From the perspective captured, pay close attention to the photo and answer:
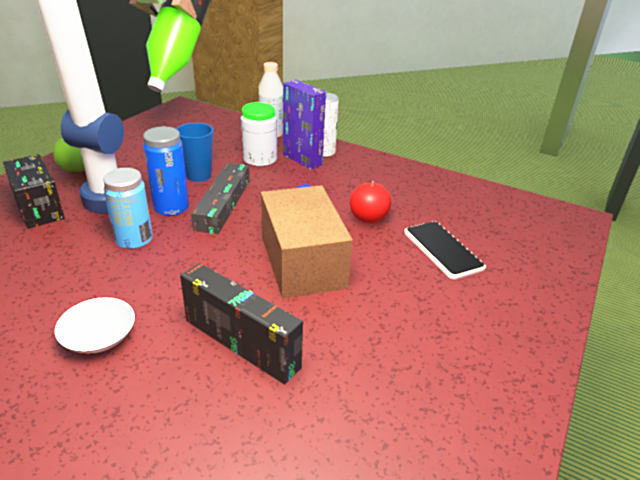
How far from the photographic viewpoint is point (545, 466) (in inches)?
24.34

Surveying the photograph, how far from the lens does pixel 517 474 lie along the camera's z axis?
23.96 inches

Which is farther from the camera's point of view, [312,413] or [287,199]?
[287,199]

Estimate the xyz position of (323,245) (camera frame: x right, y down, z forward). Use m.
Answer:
(0.005, 0.008, 0.793)

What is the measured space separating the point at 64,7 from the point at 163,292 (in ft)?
1.469

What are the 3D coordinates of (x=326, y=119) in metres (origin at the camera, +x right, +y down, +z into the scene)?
(0.014, -0.261, 1.170)

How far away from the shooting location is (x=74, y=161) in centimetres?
108.4

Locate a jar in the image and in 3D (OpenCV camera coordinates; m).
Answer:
(127,207), at (-0.308, -0.052, 0.866)

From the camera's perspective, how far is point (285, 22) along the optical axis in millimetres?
3570

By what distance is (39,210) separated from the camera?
94.9 centimetres

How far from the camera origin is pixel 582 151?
10.083 ft

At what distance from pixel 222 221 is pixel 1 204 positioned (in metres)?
0.425

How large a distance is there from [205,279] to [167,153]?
1.001 ft

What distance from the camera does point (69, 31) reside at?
0.821 meters

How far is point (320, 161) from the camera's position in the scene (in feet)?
3.886

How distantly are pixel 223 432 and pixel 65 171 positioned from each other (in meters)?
0.741

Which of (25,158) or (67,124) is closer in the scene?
(67,124)

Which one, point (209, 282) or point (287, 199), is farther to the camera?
point (287, 199)
